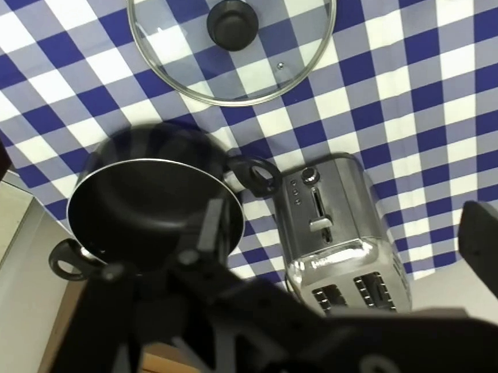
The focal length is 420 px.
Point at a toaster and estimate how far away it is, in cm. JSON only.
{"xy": [345, 271], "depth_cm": 53.3}
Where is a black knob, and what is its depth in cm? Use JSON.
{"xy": [232, 24], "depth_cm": 45.6}
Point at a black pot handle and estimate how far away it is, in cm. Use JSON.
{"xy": [263, 187], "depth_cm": 55.4}
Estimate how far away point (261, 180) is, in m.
0.554
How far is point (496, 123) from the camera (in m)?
0.628
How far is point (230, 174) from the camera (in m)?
0.570
